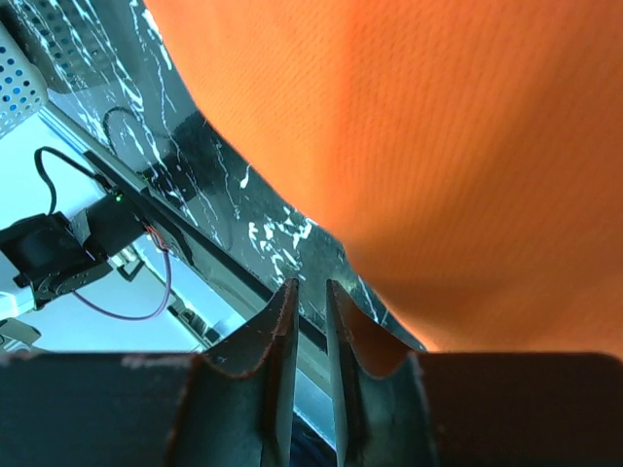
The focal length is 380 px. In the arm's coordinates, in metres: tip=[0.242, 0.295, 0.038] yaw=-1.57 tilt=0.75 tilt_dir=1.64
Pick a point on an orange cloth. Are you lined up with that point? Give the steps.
Orange cloth: pixel (444, 131)
Spot straight below the gripper: (361, 239)
Offset right in the image ≈ 0.030 m
Offset up in the image ≈ 0.086 m
Image right, in the arm's axes = (cos(yaw), sin(yaw)) = (cos(-1.57), sin(-1.57)) = (0.001, -1.000)
Image up, in the arm's axes = (-sin(yaw), cos(yaw)) = (1.000, 0.001)
Move = offset right · image right + offset up · image up = 0.030 · (0.001, -1.000) + 0.086 · (1.000, 0.001) = (0.086, -0.030) m
Goal = tip + move = (0.242, 0.295) + (0.086, -0.030) = (0.328, 0.265) m
Length of the move = √(0.086² + (-0.030)²) = 0.091 m
Lined up (within 0.02 m)? 0.091 ≥ 0.02, so no
